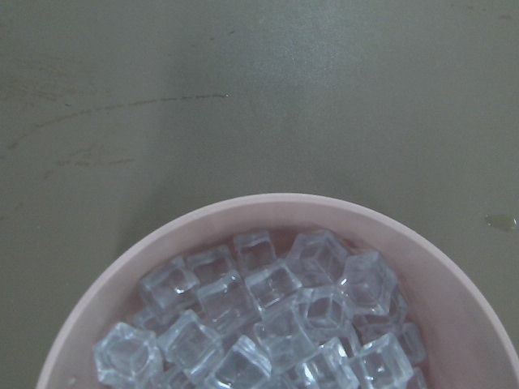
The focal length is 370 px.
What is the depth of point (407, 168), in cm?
26.3
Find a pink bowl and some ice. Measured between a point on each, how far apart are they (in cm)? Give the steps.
Pink bowl: pixel (473, 356), depth ≈ 17.0 cm
Ice: pixel (128, 358), depth ≈ 17.7 cm
Difference across the image ≈ 16.0 cm
Depth difference = 17.7 - 17.0 = 0.7 cm
Total distance = sqrt(difference across the image^2 + depth difference^2) = sqrt(16.0^2 + 0.7^2) = 16.0 cm
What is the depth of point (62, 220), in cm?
25.1
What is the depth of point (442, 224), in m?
0.259
